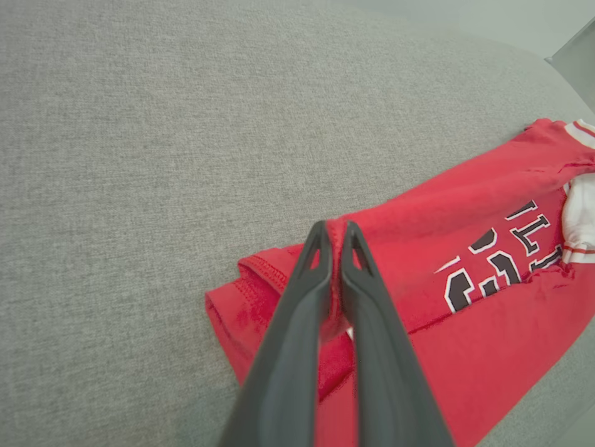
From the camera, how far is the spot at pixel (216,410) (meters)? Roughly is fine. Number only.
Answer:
0.14
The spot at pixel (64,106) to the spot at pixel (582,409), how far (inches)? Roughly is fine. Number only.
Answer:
17
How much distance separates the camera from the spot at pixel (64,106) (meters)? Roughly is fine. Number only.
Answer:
0.18
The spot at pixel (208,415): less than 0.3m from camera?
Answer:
yes
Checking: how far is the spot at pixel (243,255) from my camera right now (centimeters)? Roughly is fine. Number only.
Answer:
17
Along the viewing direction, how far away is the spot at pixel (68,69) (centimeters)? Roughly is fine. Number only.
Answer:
19
